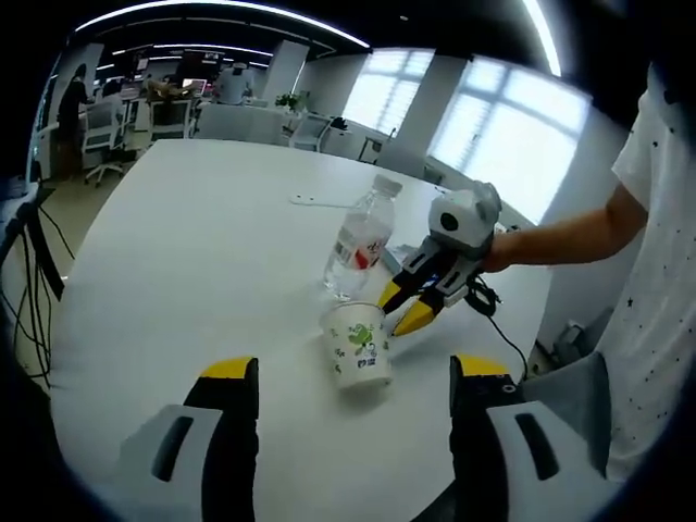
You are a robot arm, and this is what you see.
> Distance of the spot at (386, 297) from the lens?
Estimated at 0.265 m.
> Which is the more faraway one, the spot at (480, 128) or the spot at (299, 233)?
The spot at (480, 128) is deeper.
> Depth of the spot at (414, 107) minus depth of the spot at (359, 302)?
Around 2.528 m deeper.
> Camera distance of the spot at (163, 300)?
Looks like 0.195 m.
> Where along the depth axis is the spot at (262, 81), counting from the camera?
About 3.859 m.
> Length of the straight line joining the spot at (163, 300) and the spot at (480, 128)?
I get 3.094 m.
